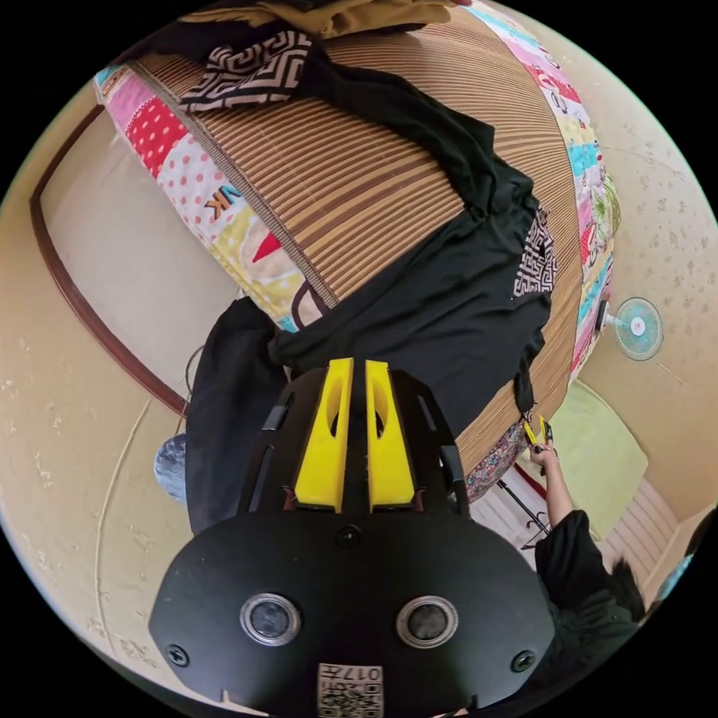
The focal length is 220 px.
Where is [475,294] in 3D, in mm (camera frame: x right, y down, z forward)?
(206, -116, 345)

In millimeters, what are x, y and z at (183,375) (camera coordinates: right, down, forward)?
(-978, 83, 985)

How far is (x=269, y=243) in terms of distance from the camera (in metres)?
0.224

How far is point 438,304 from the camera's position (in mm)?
319

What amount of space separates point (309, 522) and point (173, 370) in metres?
1.364

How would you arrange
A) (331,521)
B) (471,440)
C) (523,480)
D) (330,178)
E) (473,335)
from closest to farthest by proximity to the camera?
(331,521) < (330,178) < (473,335) < (471,440) < (523,480)

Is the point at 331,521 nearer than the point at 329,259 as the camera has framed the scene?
Yes

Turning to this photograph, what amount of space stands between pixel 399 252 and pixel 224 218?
228mm

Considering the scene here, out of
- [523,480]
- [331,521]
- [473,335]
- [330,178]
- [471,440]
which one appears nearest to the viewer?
[331,521]

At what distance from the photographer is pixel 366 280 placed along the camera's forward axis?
0.278 m

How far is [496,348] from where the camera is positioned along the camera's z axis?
436mm

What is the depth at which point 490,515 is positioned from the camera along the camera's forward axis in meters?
1.776

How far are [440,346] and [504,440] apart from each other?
2.470 ft

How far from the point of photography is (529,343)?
505 millimetres

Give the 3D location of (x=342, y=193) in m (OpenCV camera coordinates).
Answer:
(-0.019, -0.198, 0.219)

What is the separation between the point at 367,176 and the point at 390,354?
0.814 feet

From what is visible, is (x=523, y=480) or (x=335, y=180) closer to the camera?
(x=335, y=180)

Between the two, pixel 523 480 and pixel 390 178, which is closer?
pixel 390 178

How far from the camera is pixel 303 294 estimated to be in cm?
26.6

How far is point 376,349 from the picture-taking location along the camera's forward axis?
1.025 ft

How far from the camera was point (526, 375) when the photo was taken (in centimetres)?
57.5

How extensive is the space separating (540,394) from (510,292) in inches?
29.09

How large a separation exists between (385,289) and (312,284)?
9.2cm
